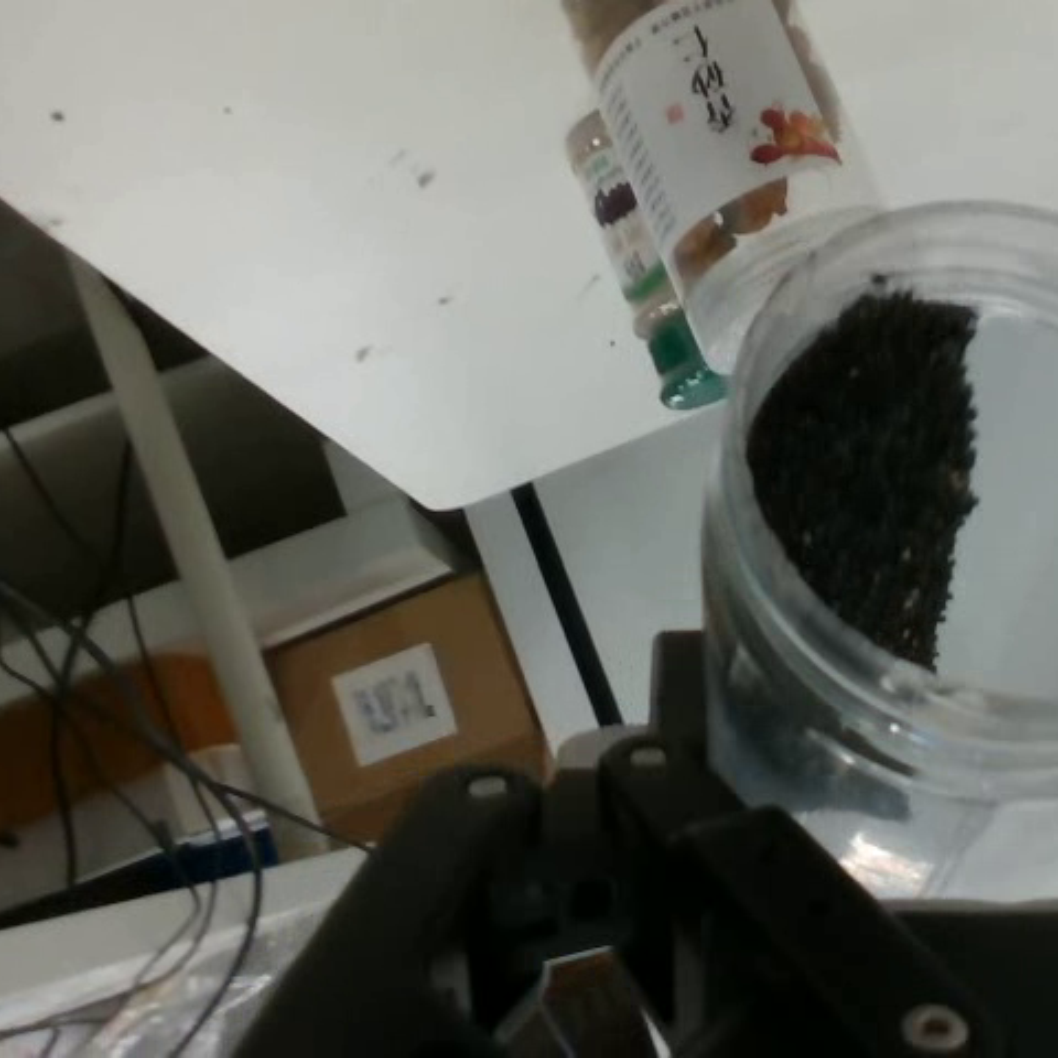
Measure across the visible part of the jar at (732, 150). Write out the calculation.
Physical size ~ 5.9 cm
Endpoints: (637, 189), (838, 108)
Size in pixels = sqrt((838 - 637)**2 + (189 - 108)**2) = 217 px
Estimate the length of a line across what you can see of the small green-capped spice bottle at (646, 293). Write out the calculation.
Physical size ~ 10.5 cm
Endpoints: (571, 130), (699, 406)
Size in pixels = sqrt((699 - 571)**2 + (406 - 130)**2) = 304 px
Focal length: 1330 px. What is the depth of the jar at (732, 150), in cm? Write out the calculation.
Depth = focal length * physical size / size in pixels = 1330 * 5.9 / 217 = 36.2 cm
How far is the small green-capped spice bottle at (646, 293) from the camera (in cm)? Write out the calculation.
Depth = focal length * physical size / size in pixels = 1330 * 10.5 / 304 = 45.9 cm
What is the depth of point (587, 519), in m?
1.167
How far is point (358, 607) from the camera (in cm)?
131.8
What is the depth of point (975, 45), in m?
0.517
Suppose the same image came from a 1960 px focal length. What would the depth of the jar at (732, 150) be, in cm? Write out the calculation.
Depth = focal length * physical size / size in pixels = 1960 * 5.9 / 217 = 53.3 cm
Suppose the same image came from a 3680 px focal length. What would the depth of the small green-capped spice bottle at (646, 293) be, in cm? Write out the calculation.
Depth = focal length * physical size / size in pixels = 3680 * 10.5 / 304 = 127.1 cm
